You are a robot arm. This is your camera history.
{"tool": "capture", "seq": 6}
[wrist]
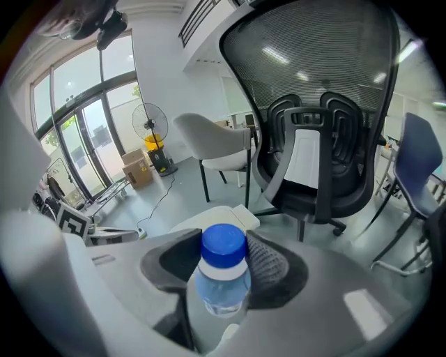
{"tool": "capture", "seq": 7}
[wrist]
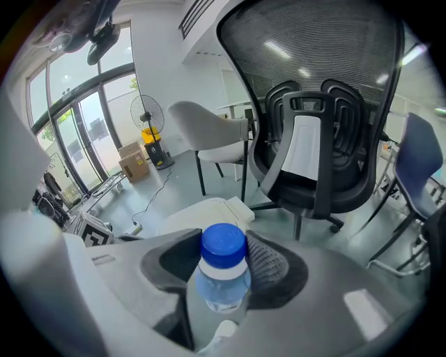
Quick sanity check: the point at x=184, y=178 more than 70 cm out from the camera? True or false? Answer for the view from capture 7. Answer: true
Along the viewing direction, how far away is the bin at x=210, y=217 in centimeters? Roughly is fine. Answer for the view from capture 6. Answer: 40 cm
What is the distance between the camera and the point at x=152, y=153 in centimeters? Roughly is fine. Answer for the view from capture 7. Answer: 211 cm
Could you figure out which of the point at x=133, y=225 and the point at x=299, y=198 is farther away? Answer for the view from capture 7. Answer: the point at x=133, y=225
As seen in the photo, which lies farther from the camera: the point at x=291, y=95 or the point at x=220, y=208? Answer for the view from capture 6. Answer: the point at x=220, y=208
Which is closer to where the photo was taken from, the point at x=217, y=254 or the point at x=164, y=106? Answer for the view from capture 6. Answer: the point at x=217, y=254
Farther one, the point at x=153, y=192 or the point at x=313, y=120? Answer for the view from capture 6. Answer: the point at x=153, y=192
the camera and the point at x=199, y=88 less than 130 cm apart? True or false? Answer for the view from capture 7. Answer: false
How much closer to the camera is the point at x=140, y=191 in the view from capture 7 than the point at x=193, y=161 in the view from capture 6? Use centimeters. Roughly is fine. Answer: 103 cm
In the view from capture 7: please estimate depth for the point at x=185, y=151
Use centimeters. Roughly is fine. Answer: 270 cm
